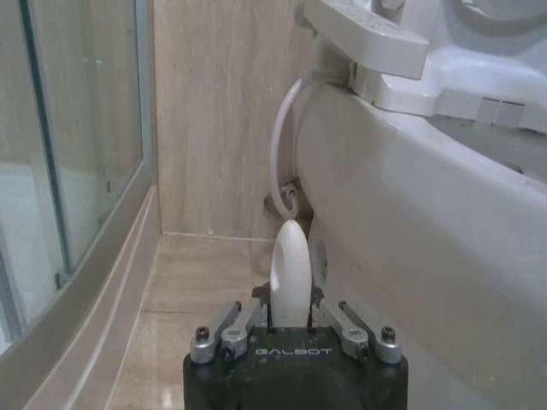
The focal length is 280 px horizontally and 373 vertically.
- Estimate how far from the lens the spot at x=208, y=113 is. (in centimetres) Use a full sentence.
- The estimated depth of the spot at x=208, y=113 from the camera is 70.8 cm.
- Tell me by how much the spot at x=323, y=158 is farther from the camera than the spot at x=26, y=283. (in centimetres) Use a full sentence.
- The offset in depth of the spot at x=323, y=158 relative to the spot at x=26, y=283 is 16.8 cm.
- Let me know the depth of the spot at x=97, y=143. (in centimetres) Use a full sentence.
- The z-distance from the camera to the spot at x=97, y=143 is 50.7 cm.
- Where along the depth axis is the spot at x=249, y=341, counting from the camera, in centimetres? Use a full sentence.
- Seen from the camera, the spot at x=249, y=341 lies at a depth of 13.2 cm.
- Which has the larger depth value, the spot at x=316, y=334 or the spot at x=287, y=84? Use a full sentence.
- Between the spot at x=316, y=334 and the spot at x=287, y=84, the object deeper in the scene is the spot at x=287, y=84.
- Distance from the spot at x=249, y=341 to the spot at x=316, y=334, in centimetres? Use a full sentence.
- The Euclidean distance from the spot at x=316, y=334 to the spot at x=249, y=341 measures 3.3 cm.
